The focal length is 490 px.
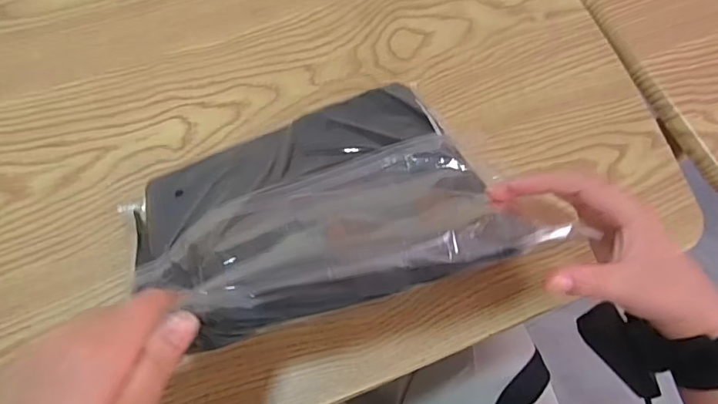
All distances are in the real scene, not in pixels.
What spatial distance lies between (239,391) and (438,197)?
210 mm

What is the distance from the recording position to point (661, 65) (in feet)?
1.567

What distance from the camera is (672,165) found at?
0.436 metres

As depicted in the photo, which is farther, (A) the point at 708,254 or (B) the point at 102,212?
(A) the point at 708,254

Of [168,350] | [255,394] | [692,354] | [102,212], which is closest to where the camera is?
[168,350]

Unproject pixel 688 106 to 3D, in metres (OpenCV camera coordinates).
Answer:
(0.311, -0.090, 0.461)

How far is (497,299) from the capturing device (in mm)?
396

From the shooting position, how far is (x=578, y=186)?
0.291 meters

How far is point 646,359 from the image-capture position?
0.340m

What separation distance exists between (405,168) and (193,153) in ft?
0.654

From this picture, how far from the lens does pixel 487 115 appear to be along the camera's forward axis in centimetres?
45.5

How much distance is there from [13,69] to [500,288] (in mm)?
494

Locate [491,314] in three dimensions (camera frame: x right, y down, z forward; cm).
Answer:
(10.6, 9.1, 39.2)

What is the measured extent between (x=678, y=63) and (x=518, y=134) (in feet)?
0.605

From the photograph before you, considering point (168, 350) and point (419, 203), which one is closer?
point (168, 350)

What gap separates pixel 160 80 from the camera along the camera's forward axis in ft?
1.523

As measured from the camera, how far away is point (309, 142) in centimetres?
39.2

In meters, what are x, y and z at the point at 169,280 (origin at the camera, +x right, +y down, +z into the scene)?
(-0.126, 0.052, 0.324)

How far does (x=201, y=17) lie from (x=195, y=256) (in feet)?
0.935

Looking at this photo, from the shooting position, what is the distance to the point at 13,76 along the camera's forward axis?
1.524 ft

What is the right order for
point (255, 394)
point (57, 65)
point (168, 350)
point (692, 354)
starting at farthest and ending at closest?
1. point (57, 65)
2. point (255, 394)
3. point (692, 354)
4. point (168, 350)

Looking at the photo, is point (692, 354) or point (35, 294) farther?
point (35, 294)

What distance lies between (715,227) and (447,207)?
1.186m
